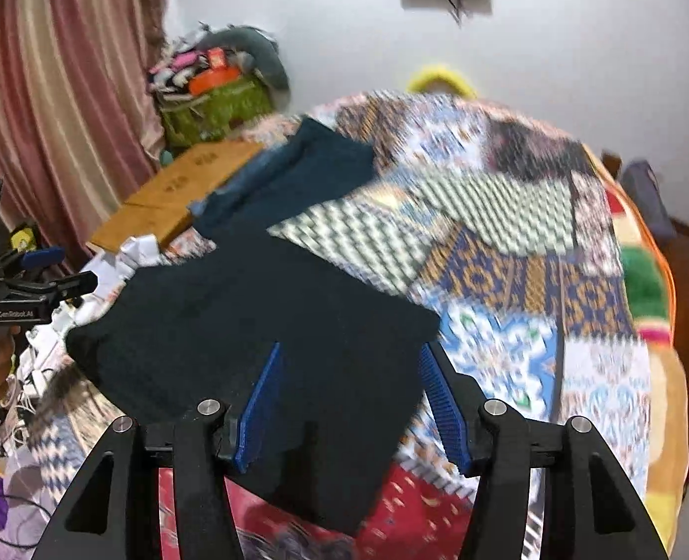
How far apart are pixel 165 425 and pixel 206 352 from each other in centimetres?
17.0

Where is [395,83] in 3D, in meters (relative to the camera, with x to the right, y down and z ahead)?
(0.257, -0.993, 1.308)

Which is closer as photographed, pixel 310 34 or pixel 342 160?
pixel 342 160

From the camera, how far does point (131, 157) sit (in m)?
1.322

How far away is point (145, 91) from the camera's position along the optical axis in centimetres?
130.7

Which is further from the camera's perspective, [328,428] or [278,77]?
[278,77]

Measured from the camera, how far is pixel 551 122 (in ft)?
3.563

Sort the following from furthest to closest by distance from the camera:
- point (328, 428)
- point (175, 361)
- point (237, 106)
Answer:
point (237, 106), point (175, 361), point (328, 428)

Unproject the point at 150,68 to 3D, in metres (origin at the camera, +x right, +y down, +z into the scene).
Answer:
(-1.209, -1.296, 1.274)

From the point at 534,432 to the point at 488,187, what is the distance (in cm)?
48.9

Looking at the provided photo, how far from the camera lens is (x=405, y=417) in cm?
19.8

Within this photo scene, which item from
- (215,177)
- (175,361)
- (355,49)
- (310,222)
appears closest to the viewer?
(175,361)

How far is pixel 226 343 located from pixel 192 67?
166.6 centimetres

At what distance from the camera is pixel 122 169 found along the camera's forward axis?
128.5 centimetres

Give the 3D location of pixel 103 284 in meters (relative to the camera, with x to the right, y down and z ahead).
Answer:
(-0.636, 0.017, 0.628)

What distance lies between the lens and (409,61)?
1188mm

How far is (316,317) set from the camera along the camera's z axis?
25.8 centimetres

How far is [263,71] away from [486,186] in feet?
4.944

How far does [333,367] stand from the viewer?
0.736ft

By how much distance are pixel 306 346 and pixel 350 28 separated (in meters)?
1.588

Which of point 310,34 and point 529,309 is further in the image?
point 310,34

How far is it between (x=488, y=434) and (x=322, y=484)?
132 millimetres

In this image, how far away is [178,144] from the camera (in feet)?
5.108
